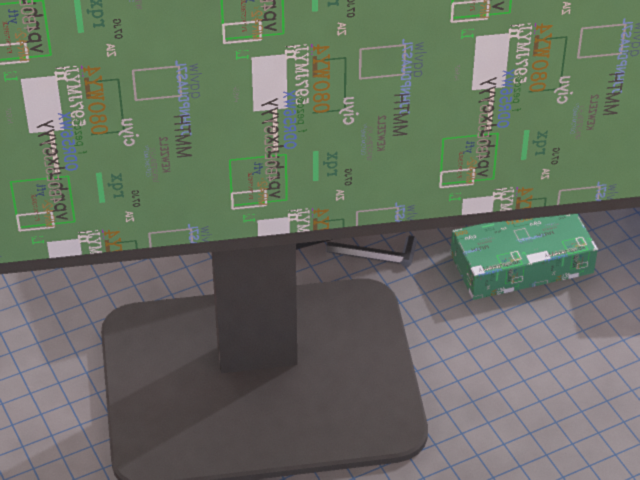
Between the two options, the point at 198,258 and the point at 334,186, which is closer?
the point at 334,186

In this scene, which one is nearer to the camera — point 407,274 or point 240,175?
point 240,175

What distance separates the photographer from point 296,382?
4.011ft

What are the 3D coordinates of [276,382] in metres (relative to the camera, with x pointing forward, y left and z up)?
(1.223, 0.031, -0.101)

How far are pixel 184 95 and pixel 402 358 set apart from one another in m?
0.305

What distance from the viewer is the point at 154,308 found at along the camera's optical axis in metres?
1.273

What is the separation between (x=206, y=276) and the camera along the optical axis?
51.54 inches

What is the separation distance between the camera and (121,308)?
50.10 inches

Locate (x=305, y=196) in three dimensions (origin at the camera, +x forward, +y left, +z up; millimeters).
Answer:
(1102, 9, 28)

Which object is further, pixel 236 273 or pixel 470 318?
pixel 470 318

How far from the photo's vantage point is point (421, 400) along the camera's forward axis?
1213mm

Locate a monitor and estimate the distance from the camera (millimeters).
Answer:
(282, 168), 1082 millimeters

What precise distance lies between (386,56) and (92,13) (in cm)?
17.8

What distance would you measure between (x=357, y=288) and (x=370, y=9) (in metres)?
0.331

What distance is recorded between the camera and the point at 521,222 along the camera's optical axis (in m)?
1.311

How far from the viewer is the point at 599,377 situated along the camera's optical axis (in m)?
1.239

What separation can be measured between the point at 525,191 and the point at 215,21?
0.839ft

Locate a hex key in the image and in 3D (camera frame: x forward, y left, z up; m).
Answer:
(376, 253), at (1.316, -0.043, -0.010)

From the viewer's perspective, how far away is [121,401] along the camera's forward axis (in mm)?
1211
